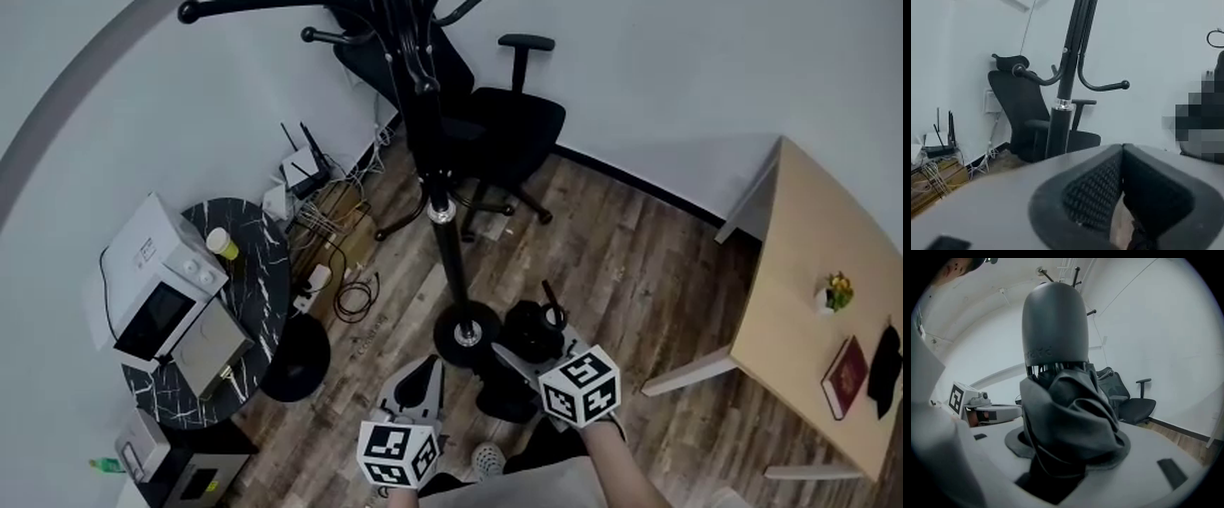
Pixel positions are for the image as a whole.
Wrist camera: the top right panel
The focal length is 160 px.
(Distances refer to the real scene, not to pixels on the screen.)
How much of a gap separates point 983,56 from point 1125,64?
1.145 metres

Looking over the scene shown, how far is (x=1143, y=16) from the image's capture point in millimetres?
1034

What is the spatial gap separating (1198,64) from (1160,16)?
1.764 ft

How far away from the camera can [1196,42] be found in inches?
36.90

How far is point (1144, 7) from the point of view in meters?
1.000

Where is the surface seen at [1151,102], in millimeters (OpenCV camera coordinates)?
(698, -157, 1265)

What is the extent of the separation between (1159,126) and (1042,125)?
1001 mm

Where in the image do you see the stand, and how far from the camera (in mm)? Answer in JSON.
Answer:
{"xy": [1086, 8], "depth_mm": 286}

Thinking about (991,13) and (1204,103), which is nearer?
(1204,103)

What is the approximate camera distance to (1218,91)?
130mm

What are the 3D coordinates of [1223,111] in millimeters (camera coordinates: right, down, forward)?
(156, -1, 122)

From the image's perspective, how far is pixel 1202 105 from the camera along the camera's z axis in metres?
0.144

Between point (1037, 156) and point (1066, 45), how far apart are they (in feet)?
2.705

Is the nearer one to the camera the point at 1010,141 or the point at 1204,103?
the point at 1204,103

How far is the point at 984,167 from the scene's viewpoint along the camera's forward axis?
58.68 inches

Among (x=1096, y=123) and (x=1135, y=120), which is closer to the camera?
(x=1135, y=120)

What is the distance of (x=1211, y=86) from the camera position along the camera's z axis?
0.453ft

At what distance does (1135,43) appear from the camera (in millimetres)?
1139
